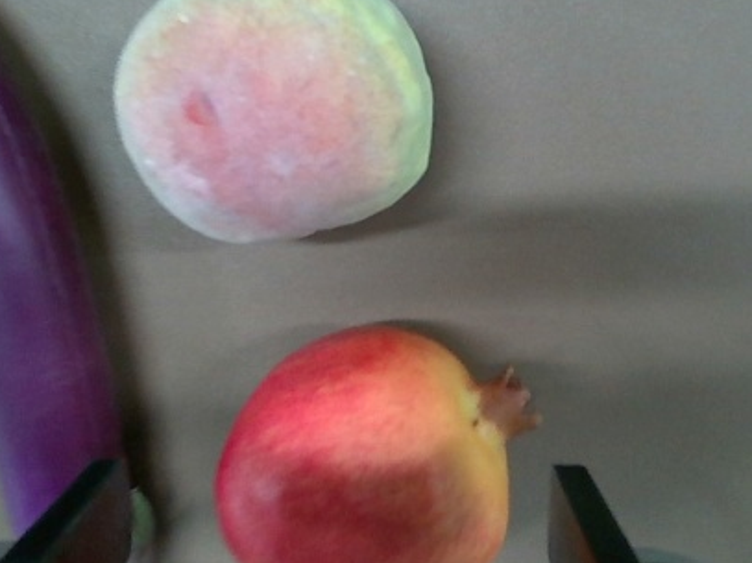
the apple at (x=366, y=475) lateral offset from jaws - 0.5 centimetres right
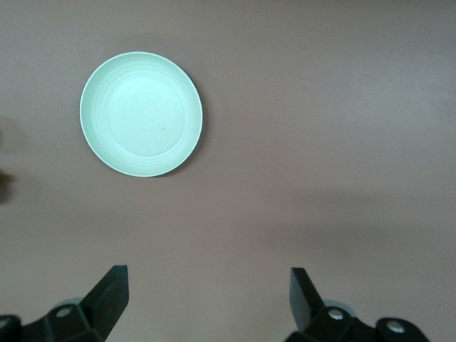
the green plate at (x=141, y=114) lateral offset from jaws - 15.4 centimetres left
